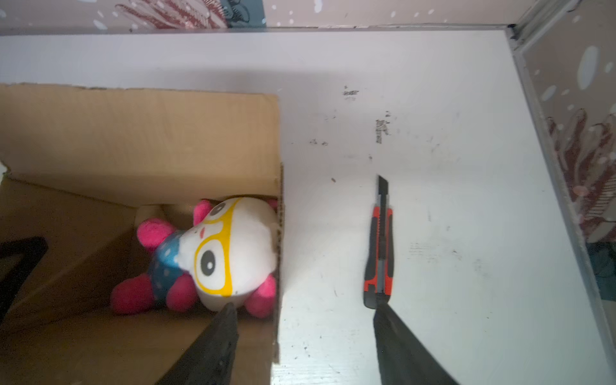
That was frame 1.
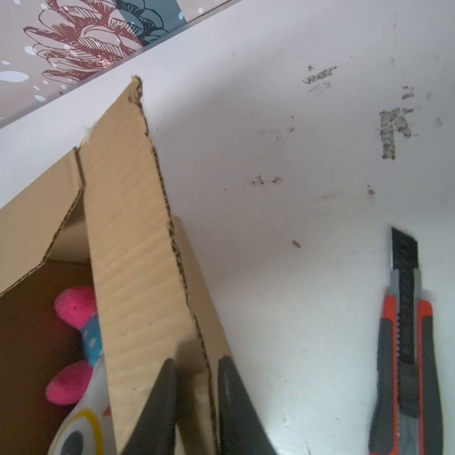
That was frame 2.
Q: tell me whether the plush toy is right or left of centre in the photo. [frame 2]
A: left
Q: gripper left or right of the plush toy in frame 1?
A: right
